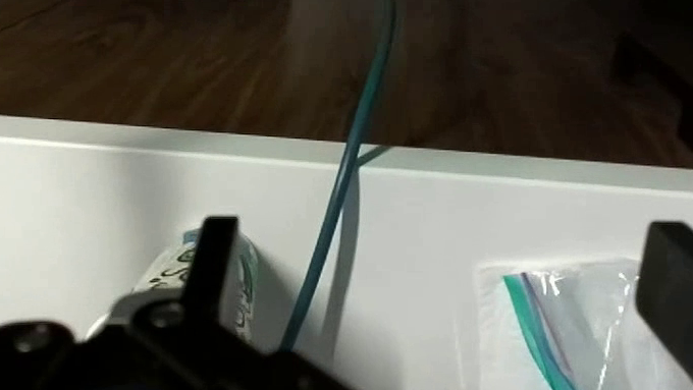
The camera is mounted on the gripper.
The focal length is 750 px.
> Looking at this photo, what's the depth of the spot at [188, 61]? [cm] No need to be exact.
about 66cm
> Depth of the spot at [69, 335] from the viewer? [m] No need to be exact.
about 0.11m
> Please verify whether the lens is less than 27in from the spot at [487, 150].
yes
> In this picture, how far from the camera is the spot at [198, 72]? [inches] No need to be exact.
about 25in
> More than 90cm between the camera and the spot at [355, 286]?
no
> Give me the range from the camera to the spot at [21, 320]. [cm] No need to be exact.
about 51cm
